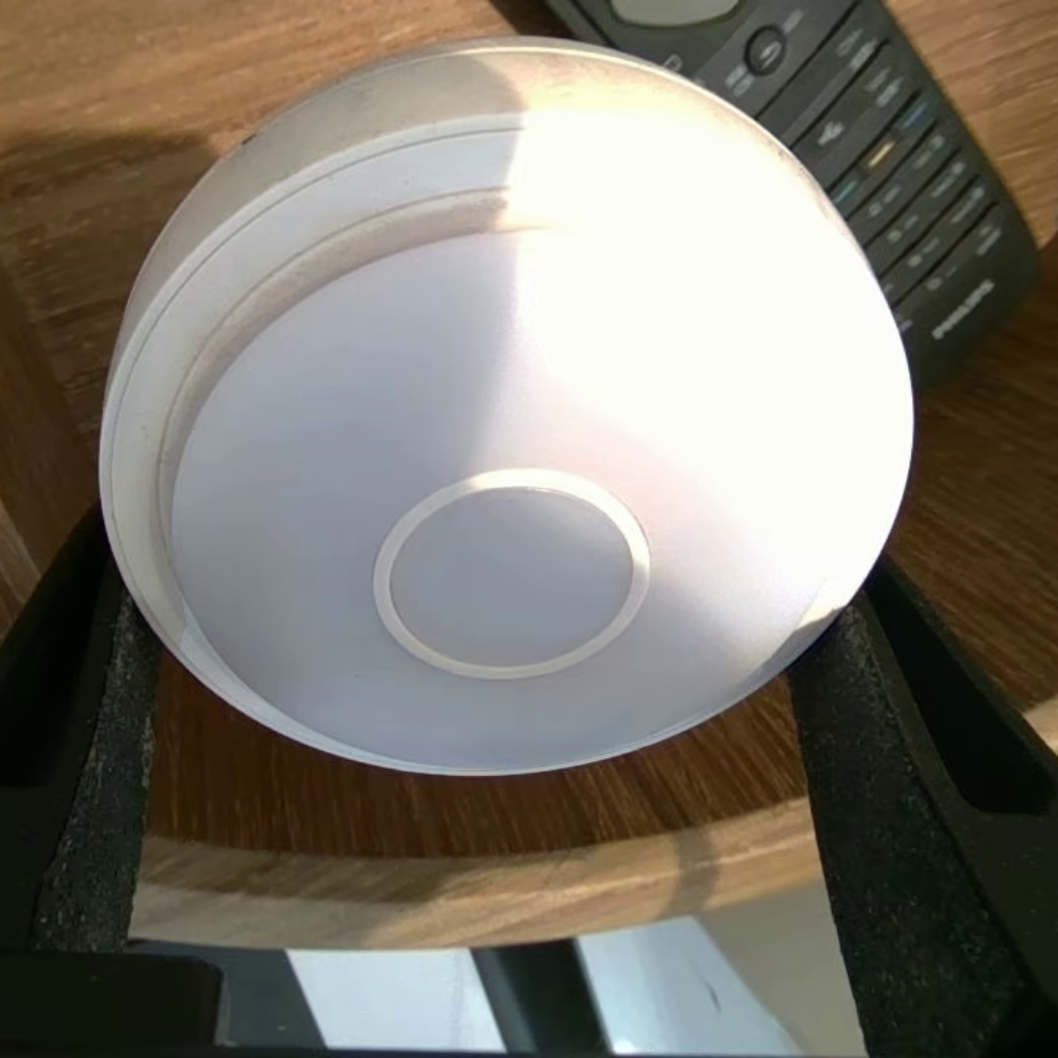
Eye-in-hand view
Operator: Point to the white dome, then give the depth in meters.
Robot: column 515, row 440, 0.08m
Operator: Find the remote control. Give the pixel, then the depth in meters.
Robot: column 902, row 190, 0.20m
